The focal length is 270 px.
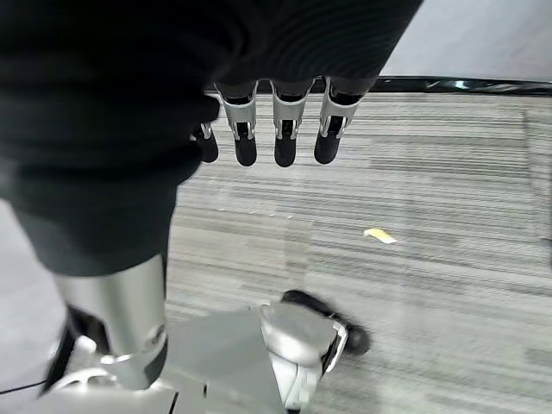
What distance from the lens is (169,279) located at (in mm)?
727

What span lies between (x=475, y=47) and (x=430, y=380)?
739 millimetres

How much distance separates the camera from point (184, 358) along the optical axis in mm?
198

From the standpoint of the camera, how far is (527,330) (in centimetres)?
53.4

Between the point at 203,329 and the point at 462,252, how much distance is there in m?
0.615

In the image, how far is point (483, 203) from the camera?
0.619 m

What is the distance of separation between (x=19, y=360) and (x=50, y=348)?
6.7 centimetres

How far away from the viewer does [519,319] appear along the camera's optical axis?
542 millimetres

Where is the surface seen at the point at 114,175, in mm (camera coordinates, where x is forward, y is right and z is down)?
(52, -28, -8)

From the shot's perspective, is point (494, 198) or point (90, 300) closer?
point (90, 300)

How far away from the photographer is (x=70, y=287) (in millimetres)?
64

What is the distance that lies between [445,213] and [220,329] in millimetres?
619

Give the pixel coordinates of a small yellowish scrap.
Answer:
(379, 235)

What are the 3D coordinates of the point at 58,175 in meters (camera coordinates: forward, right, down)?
(0.050, -0.037, -0.008)

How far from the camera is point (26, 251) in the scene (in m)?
0.576

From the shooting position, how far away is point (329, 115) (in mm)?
155

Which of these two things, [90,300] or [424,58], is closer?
[90,300]

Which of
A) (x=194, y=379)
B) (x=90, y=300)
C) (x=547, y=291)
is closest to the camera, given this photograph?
(x=90, y=300)
